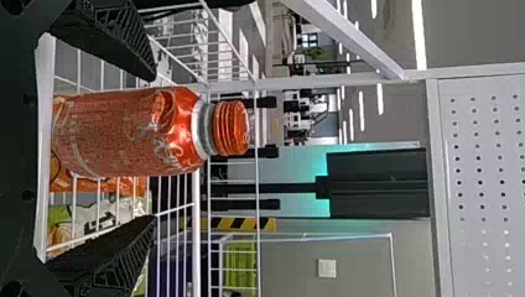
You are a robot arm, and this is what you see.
What's the actual width across the orange bottle near <147, 131> (cm)? Answer in JSON.
=> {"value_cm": 5.8}
What is the true length of the orange bottle near <147, 131>, not its size in pixels (cm)? Answer in JSON.
=> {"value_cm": 13.1}
